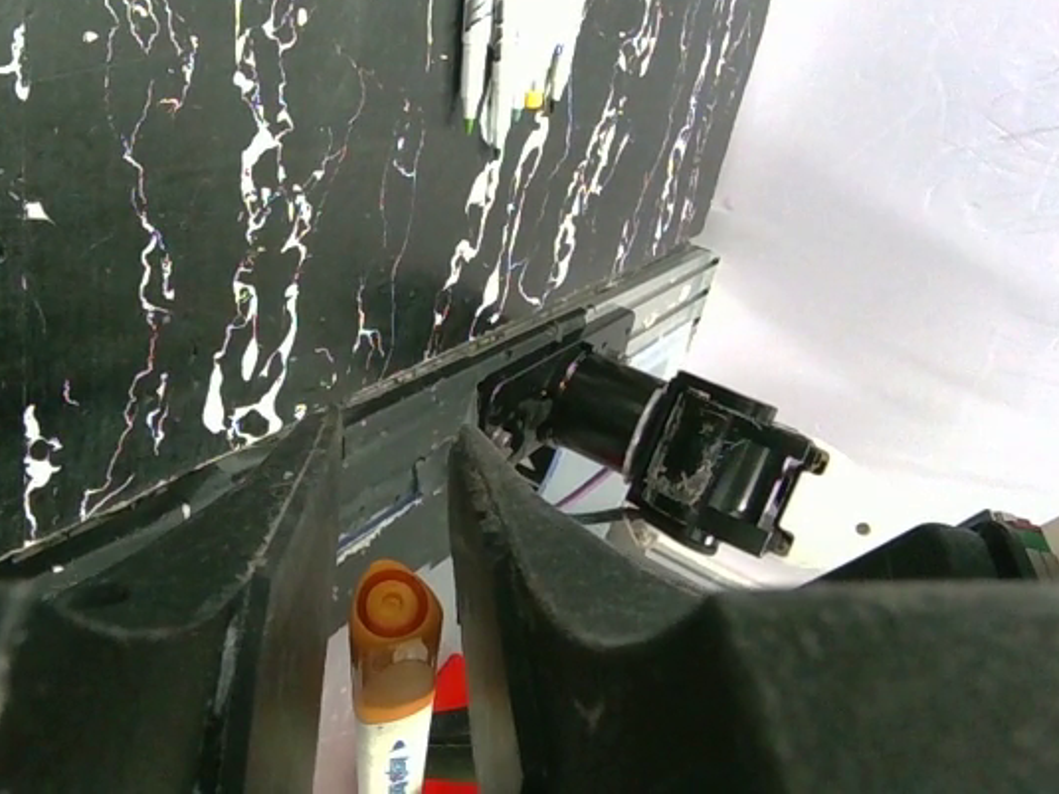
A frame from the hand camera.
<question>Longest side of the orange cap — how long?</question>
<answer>1.0in</answer>
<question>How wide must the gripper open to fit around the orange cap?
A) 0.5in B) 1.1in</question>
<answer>A</answer>
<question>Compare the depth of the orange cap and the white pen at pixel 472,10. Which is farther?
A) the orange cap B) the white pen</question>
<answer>B</answer>
